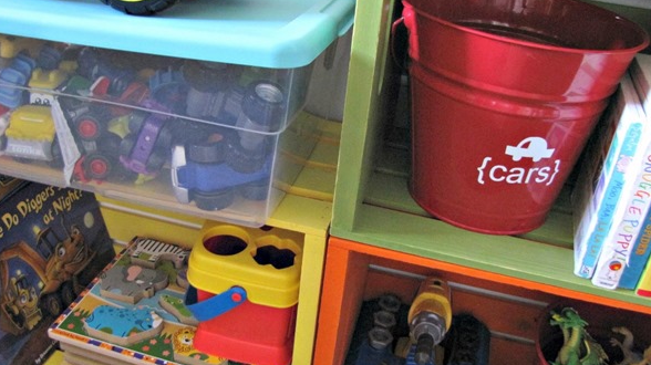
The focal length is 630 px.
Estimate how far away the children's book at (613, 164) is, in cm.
69.1
